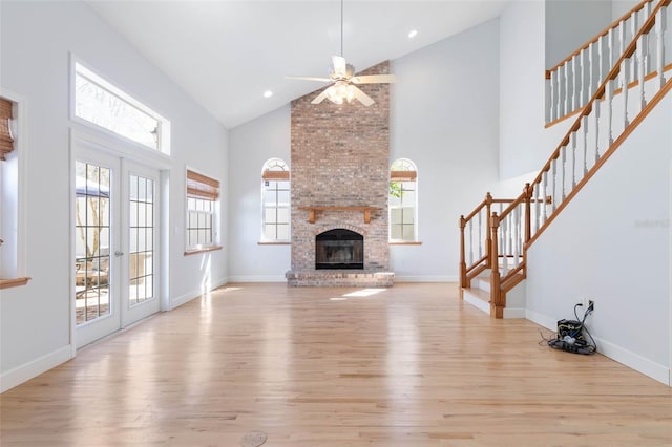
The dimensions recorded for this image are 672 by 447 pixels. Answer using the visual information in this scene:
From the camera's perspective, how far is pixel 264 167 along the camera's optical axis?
763 cm

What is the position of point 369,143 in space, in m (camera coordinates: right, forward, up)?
(0.72, 7.52, 1.76)

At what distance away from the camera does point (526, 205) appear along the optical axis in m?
4.41

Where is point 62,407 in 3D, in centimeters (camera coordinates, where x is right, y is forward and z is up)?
(-179, 225, -121)

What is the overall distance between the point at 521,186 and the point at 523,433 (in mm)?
5975

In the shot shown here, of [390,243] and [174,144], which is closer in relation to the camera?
[174,144]

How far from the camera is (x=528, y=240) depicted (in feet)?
14.4

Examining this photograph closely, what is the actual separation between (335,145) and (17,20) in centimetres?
551

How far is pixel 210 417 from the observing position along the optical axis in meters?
2.14

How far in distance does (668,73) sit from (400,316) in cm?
397

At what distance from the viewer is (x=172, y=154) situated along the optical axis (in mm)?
5039

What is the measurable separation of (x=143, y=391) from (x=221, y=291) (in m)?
4.10

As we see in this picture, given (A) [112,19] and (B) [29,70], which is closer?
(B) [29,70]

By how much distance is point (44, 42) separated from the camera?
279 cm

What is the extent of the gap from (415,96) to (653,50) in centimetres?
405

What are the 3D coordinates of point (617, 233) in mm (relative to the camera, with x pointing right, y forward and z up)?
(2435, 2965, -86)

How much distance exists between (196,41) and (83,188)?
225 centimetres

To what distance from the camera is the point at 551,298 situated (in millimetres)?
3895

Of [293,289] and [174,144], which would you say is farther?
[293,289]

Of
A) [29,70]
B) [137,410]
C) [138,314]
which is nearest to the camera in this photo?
[137,410]

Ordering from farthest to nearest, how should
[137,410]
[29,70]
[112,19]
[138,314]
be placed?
1. [138,314]
2. [112,19]
3. [29,70]
4. [137,410]

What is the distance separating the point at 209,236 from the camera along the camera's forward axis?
6777 millimetres

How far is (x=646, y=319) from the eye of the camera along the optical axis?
8.81 feet
